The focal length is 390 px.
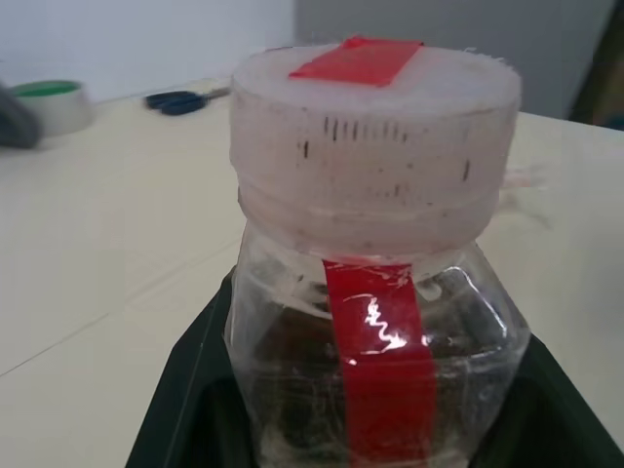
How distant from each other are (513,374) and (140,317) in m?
0.214

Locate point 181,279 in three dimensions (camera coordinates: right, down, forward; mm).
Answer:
(-87, 28, 255)

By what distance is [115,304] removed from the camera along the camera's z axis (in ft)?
0.772

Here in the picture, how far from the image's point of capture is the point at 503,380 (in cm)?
6.2

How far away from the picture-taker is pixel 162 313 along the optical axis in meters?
0.230

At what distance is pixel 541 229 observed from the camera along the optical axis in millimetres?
316

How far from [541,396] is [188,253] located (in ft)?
0.825

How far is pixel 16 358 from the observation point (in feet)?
0.664

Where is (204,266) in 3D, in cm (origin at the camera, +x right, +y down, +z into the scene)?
(-7.5, 2.0, 26.6)

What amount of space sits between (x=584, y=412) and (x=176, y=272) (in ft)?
0.793

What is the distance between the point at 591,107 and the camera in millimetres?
806

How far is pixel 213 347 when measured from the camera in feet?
0.213

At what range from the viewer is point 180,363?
64 millimetres

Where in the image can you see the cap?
[374, 117]
